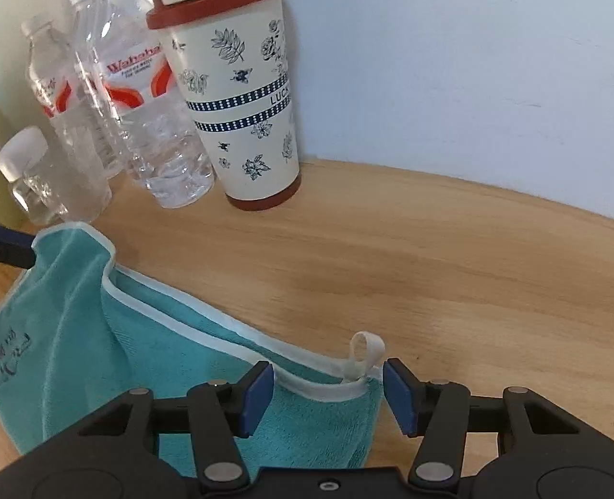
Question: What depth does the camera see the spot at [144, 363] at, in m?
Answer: 0.203 m

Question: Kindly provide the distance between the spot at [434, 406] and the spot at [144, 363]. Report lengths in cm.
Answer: 18.4 cm

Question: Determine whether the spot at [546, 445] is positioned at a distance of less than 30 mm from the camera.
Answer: no

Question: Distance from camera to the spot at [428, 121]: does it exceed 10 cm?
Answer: yes

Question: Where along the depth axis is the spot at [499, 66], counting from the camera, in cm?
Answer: 19.9 cm

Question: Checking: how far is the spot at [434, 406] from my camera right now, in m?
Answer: 0.085 m

